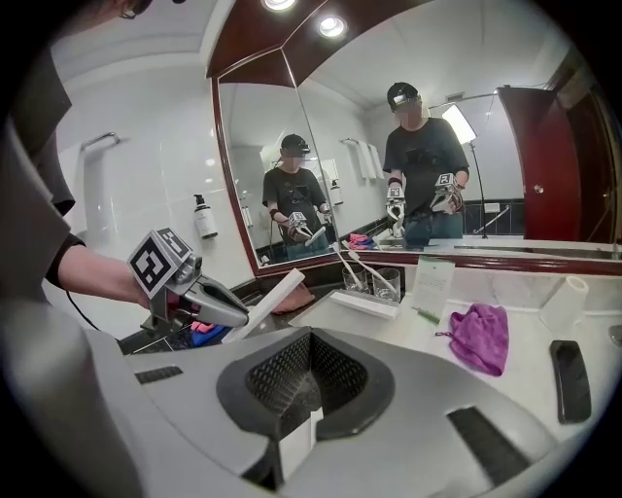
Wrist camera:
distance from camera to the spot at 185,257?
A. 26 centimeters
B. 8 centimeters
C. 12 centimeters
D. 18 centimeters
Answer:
D. 18 centimeters
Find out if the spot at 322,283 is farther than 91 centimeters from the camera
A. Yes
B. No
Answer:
B. No
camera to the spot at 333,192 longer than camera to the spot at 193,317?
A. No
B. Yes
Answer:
B. Yes
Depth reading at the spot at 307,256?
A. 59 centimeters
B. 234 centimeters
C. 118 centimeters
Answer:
A. 59 centimeters
